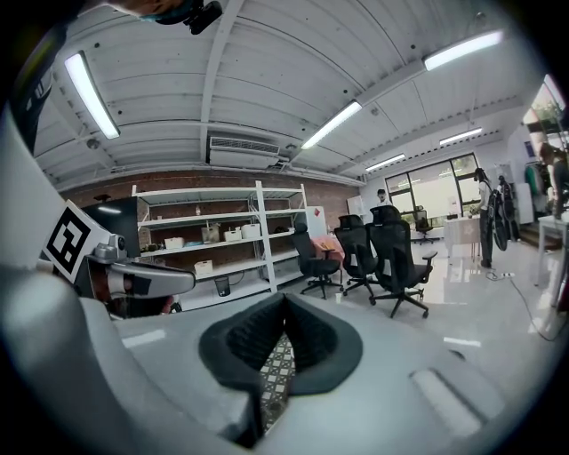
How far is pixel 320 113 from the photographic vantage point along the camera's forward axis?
1.804 m

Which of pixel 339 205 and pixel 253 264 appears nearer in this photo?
pixel 253 264

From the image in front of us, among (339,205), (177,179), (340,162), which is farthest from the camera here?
(339,205)

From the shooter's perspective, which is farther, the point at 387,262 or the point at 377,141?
the point at 377,141

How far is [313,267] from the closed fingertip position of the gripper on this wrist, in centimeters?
186.1

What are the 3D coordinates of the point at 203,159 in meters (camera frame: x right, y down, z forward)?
(-1.652, -1.354, 2.275)

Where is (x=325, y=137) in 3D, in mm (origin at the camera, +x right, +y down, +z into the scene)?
(856, -1920, 2493)

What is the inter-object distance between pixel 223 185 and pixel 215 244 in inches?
54.42

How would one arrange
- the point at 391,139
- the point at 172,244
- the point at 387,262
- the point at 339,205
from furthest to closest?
the point at 339,205, the point at 391,139, the point at 172,244, the point at 387,262

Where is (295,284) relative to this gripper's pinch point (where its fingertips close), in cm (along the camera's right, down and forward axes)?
(19.7, 105.8, 235.1)

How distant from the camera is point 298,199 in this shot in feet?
11.352

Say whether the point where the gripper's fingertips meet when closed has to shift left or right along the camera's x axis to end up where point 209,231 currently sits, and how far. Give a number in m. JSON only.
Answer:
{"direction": "left", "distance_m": 1.119}

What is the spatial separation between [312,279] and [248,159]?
8.973 ft

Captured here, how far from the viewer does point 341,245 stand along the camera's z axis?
1.774 m

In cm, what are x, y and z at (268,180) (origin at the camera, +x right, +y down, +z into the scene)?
(-40.5, -111.7, 312.9)

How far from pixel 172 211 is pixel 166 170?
2.791ft

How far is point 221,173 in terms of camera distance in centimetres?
258.8

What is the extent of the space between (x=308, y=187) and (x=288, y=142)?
57.68 inches

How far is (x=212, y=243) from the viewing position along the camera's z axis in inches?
72.36

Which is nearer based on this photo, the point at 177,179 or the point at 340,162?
the point at 177,179

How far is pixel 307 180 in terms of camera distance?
376.0 centimetres

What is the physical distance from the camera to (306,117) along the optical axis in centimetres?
190.1

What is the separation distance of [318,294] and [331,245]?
3.437ft

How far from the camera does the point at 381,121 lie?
1.890m

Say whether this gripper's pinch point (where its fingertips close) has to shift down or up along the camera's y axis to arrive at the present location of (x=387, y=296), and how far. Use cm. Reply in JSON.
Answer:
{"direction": "down", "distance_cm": 75.1}

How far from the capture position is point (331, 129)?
173.5cm

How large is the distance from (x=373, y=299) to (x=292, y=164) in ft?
11.281
